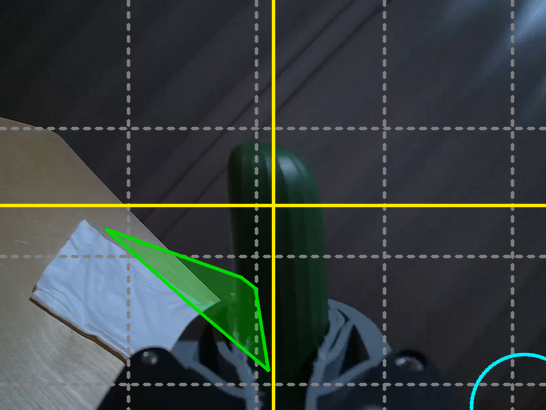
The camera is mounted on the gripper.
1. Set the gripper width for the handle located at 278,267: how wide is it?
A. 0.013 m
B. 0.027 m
B. 0.027 m
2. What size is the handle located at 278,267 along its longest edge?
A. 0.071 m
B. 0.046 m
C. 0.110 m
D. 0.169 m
A. 0.071 m
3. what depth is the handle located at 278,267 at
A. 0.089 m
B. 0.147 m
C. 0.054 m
A. 0.089 m
